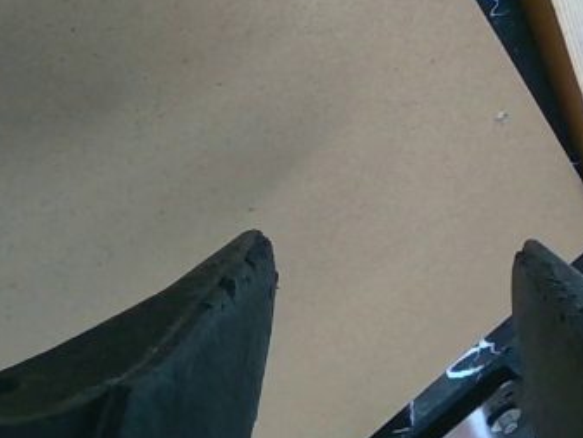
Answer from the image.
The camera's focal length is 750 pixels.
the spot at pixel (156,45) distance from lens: 17.0 cm
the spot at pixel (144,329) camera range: 9.9 cm
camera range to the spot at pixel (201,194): 20.6 cm
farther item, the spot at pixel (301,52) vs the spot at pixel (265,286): the spot at pixel (301,52)
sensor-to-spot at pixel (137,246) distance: 21.0 cm
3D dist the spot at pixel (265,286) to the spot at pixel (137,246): 7.6 cm
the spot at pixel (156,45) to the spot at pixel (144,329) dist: 8.9 cm
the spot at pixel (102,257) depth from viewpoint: 20.8 cm
